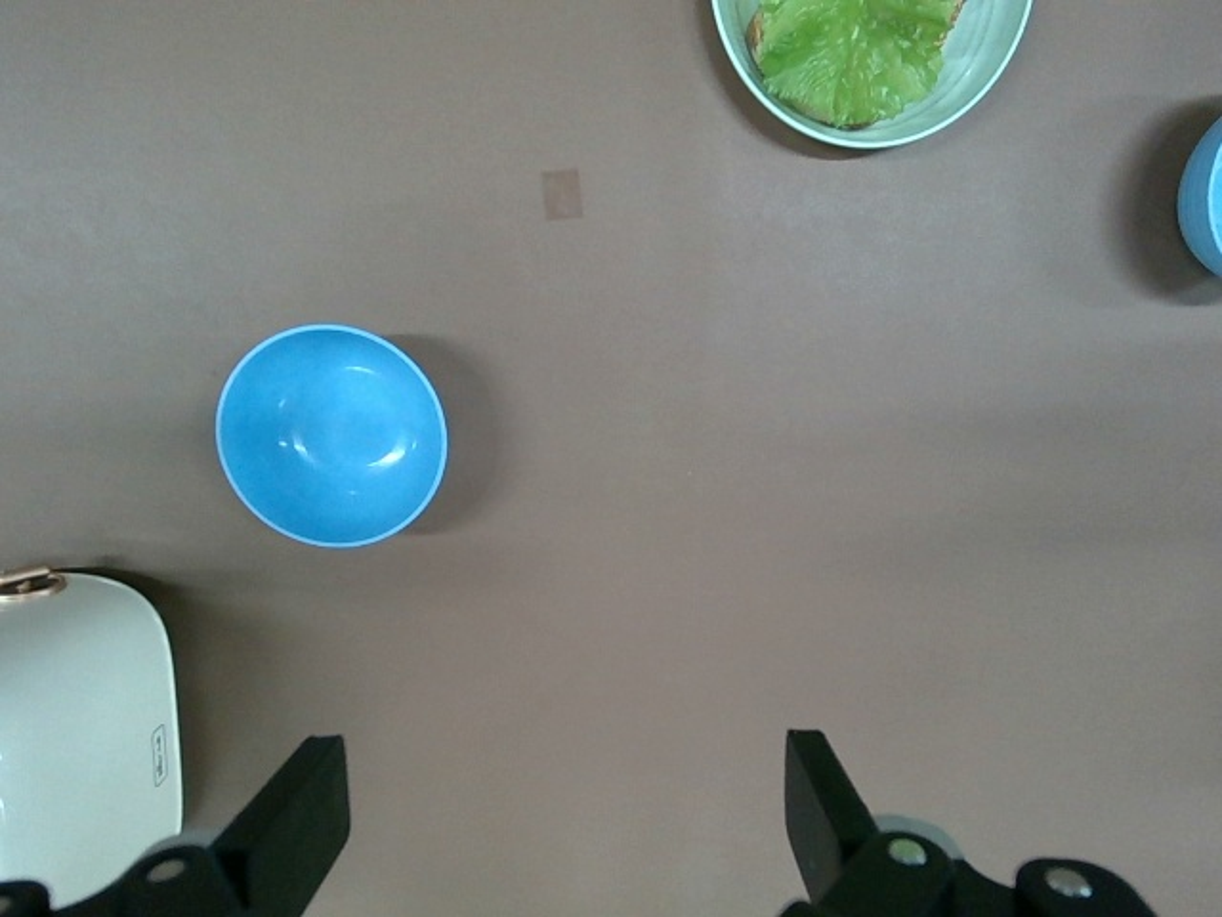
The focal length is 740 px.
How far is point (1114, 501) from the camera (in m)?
0.54
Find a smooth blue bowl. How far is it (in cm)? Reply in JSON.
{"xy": [333, 438], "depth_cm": 48.3}
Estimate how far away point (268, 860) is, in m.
0.12
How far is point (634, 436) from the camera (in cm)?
50.6
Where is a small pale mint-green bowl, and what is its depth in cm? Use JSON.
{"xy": [982, 42], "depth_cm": 45.5}
